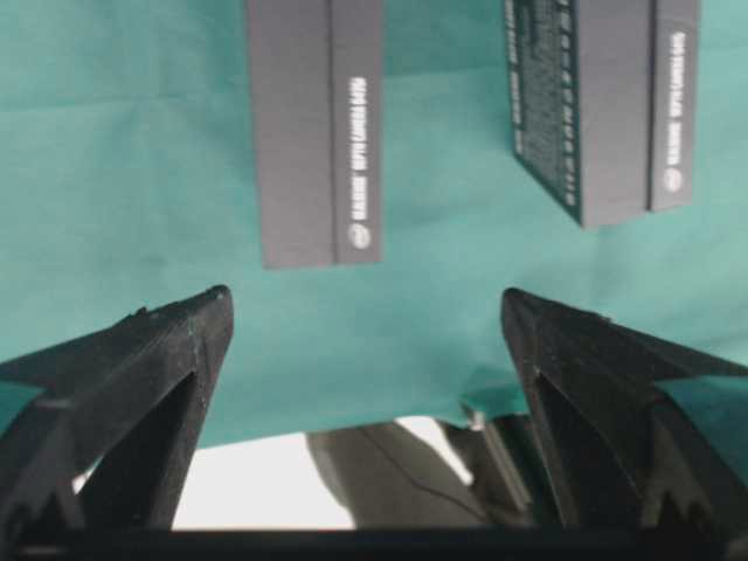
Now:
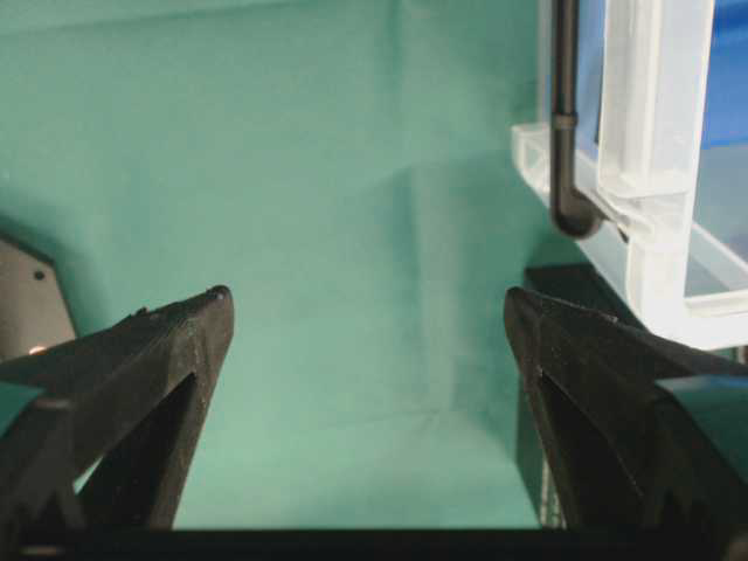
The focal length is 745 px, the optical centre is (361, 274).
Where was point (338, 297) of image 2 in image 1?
out of view
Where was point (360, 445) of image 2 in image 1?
[54, 143]
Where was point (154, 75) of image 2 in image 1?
out of view
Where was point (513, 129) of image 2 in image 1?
out of view
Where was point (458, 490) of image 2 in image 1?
[189, 217]
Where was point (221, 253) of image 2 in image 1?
out of view
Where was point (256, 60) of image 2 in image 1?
out of view
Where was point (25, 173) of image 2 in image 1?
out of view
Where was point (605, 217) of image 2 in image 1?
out of view
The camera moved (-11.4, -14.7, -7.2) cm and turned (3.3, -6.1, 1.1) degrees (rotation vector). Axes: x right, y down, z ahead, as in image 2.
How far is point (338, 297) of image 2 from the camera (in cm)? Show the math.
Match in image 1: out of view, so can't triangulate
Depth by eye ≈ 41.3 cm
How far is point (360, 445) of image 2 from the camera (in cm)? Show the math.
Match in image 1: (54, 143)
Lens distortion: small
With the camera's turn undone = (54, 143) rotated by (-3.3, 6.1, -1.1) degrees = (143, 196)
Parallax in y = 196 - 445 = -249 px
Pixels from centre = 196 - 274 = -78 px
Depth = (focal length · move down - pixels from centre · move ahead) / parallax = (745 · (-14.7) - (-78) · (-7.2)) / (-249) = (-10951.5 - 561.6) / (-249) = -11513.1 / (-249) = 46.2 cm
